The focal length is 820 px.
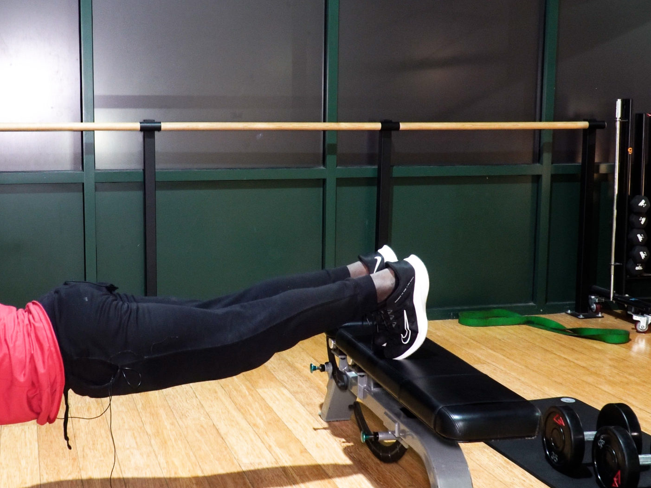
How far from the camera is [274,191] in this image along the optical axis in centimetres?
392

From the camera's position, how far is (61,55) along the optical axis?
3573 millimetres

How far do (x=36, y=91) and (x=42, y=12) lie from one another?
13.7 inches

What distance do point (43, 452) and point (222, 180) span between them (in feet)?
5.62

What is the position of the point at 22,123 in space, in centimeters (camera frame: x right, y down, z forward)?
(-133, -53, 347)

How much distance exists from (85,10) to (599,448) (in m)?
2.71

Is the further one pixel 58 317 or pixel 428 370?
pixel 428 370

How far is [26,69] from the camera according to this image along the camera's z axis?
3.53 m

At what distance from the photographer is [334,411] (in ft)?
8.92

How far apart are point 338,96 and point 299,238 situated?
724 mm

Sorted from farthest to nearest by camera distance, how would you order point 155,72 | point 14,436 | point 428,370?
point 155,72
point 14,436
point 428,370

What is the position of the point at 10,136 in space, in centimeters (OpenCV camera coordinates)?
(-141, -48, 354)

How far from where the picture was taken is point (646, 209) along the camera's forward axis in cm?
419

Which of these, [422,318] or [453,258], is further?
[453,258]

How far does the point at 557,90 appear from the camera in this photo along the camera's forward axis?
14.3 feet

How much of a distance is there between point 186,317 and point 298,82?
234 centimetres

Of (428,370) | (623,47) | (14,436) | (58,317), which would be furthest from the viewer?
(623,47)

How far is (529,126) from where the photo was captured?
3.97 m

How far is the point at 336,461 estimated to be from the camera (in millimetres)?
2422

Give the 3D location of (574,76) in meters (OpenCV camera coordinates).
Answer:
(1.28, -0.87, 4.38)

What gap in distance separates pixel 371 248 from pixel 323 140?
0.59 m

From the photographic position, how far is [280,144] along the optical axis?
396 cm

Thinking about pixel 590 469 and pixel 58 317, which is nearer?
pixel 58 317
